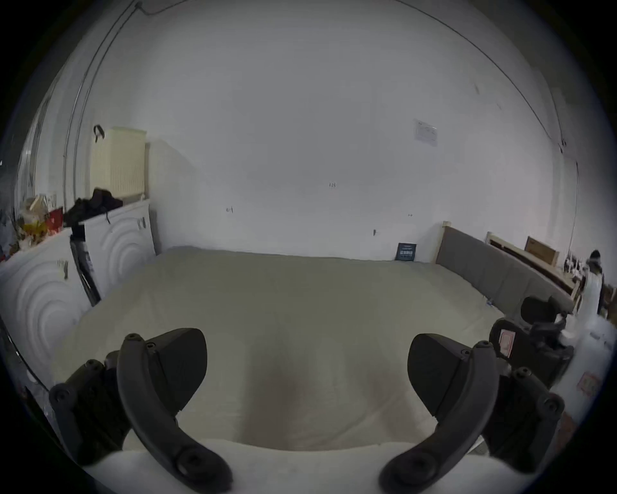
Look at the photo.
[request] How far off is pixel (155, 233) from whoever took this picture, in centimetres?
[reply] 109.6
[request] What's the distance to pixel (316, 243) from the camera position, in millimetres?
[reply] 1222
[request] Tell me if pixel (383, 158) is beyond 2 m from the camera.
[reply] no
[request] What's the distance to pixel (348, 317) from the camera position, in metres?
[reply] 0.642
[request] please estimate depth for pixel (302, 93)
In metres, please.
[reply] 0.868
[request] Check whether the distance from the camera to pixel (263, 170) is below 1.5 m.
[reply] yes
